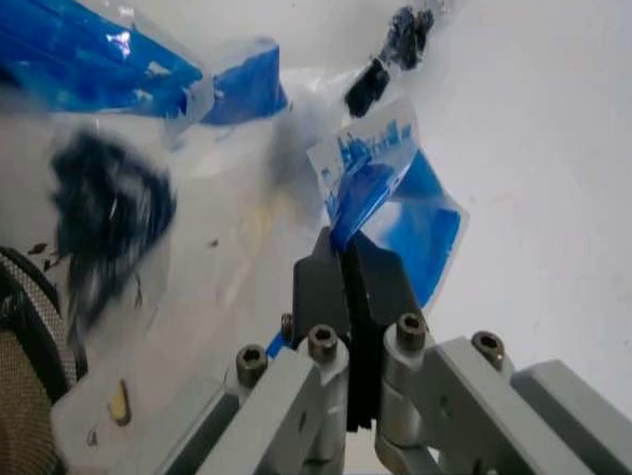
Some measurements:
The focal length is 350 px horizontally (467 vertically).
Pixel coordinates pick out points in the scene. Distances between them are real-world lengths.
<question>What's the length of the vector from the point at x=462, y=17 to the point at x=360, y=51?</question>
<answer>About 10.1 centimeters.</answer>
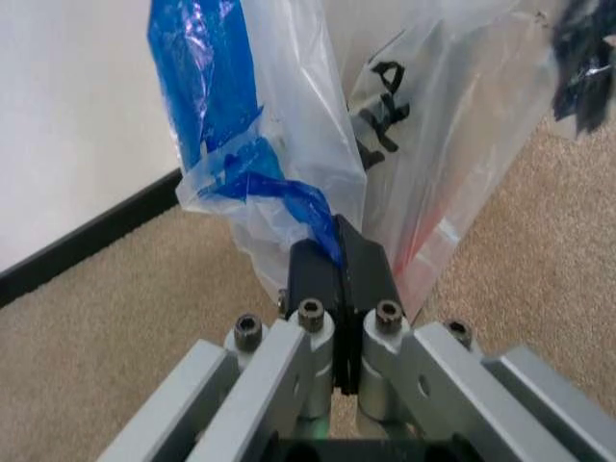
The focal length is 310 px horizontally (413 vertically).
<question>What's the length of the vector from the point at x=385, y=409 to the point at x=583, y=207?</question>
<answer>About 42.7 centimeters.</answer>
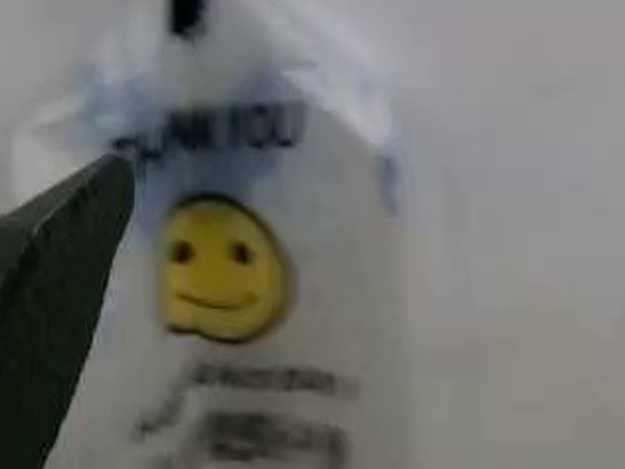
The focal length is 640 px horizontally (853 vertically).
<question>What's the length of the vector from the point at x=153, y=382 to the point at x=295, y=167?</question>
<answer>About 19.3 centimeters.</answer>
